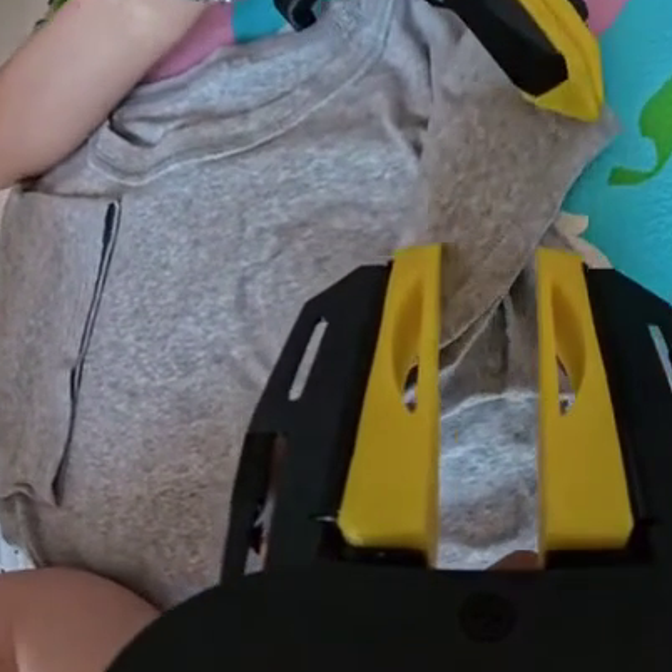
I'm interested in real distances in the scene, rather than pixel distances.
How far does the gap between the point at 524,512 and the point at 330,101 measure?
0.274 meters

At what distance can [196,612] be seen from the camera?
0.058 meters

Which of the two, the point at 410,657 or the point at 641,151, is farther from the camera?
the point at 641,151

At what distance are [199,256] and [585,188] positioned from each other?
0.809ft

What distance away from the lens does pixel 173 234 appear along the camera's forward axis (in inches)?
12.58

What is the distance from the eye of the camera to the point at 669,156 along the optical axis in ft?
0.721

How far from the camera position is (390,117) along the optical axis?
27.4 cm

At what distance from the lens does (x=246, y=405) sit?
27.9cm

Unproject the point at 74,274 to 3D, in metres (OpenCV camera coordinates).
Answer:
(-0.209, -0.039, 0.354)

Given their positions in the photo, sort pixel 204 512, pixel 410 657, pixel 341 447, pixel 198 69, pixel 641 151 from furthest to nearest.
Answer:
pixel 198 69, pixel 204 512, pixel 641 151, pixel 341 447, pixel 410 657

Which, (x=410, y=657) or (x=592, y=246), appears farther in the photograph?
(x=592, y=246)

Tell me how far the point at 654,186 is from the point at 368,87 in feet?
0.643

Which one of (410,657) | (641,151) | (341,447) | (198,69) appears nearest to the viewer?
(410,657)

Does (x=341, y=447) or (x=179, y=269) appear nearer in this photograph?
(x=341, y=447)

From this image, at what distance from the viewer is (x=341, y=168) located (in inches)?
11.01

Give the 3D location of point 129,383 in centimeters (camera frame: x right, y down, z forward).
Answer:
(-14.1, 3.5, 31.8)

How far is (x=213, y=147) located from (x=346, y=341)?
0.907 feet

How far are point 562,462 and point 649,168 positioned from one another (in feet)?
0.818

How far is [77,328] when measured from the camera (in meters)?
0.343

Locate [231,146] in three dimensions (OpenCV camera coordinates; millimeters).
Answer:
(-78, -126, 313)

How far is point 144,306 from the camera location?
321mm

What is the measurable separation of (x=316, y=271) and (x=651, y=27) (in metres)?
0.291

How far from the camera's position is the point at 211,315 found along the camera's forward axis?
11.72 inches
